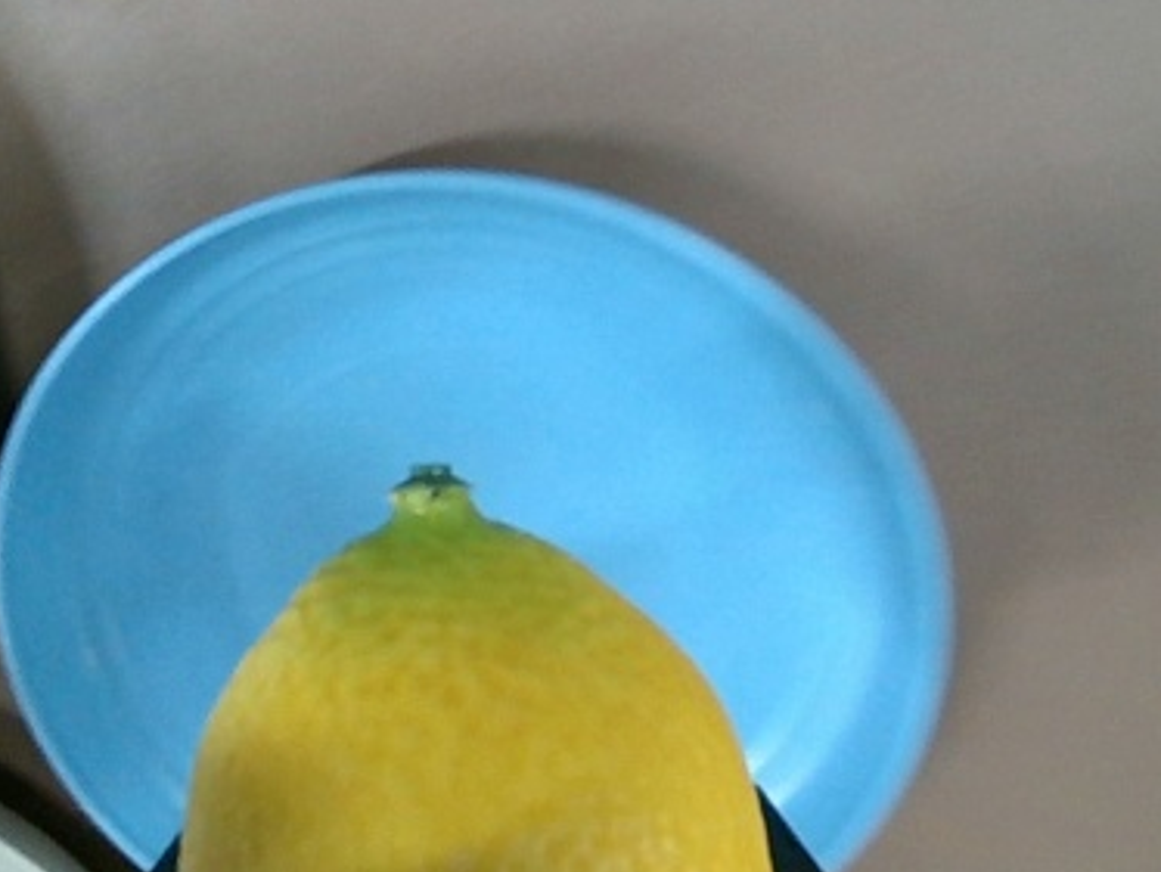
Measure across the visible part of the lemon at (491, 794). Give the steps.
Real size ≈ 5.6 cm
Edge pixels: (190, 794), (752, 794)
Apparent size = 752 − 190 = 562 px
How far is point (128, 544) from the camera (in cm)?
26.8
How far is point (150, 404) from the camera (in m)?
0.253
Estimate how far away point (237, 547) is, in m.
0.270
